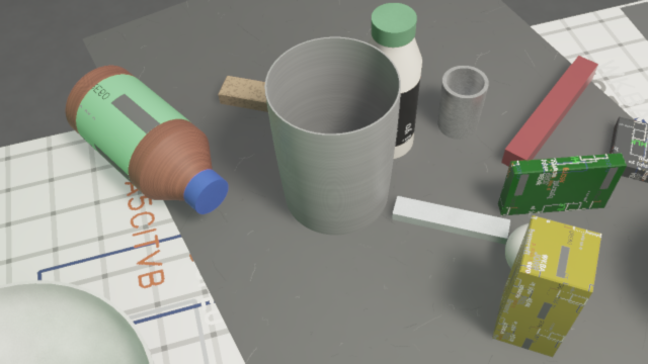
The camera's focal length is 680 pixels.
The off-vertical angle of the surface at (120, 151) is 36°.
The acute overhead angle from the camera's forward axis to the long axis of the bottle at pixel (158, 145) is 43°.
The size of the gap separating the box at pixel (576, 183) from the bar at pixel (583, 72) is 1.0 inches.
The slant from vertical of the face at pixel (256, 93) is 90°.
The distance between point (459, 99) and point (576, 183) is 4.1 inches.
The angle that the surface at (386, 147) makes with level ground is 89°.
